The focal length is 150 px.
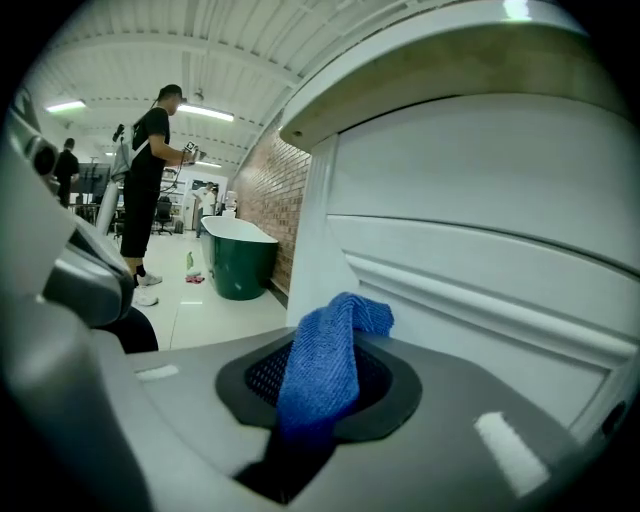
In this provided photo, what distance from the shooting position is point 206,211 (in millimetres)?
3550

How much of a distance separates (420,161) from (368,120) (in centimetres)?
7.3

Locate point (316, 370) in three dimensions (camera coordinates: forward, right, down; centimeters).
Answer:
(5.7, -0.3, 5.2)

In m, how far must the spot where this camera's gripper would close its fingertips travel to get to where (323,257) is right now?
0.066

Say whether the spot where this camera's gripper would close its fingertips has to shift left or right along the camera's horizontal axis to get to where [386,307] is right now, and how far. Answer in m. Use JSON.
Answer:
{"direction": "right", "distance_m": 0.048}

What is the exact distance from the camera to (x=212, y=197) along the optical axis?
11.866 feet

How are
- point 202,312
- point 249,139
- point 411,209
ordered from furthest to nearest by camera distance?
point 249,139 → point 202,312 → point 411,209

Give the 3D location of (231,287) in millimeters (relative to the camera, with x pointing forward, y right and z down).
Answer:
(1102, -742, 280)

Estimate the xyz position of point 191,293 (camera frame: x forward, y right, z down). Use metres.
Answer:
(1.013, -1.107, 0.341)

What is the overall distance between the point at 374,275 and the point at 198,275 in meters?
1.877

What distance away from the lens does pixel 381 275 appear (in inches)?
4.03

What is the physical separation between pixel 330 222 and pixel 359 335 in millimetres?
101

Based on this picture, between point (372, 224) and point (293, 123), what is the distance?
0.461 feet

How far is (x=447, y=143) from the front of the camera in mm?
65

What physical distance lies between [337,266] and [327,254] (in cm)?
1.7

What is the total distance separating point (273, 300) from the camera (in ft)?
4.217

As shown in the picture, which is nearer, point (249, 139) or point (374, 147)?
point (374, 147)

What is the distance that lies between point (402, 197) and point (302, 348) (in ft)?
0.356

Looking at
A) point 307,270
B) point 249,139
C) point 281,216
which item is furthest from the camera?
point 249,139

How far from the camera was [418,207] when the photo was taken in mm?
83

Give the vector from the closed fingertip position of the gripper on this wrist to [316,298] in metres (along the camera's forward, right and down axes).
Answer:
(0.049, 0.000, -0.005)

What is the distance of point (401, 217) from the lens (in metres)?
0.092

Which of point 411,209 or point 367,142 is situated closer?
point 411,209

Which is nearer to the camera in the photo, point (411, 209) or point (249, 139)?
point (411, 209)

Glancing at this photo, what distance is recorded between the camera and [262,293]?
4.398ft

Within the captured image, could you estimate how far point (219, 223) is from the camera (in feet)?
5.043

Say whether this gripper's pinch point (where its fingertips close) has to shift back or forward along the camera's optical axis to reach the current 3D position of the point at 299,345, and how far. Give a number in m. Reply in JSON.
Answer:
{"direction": "back", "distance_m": 0.038}
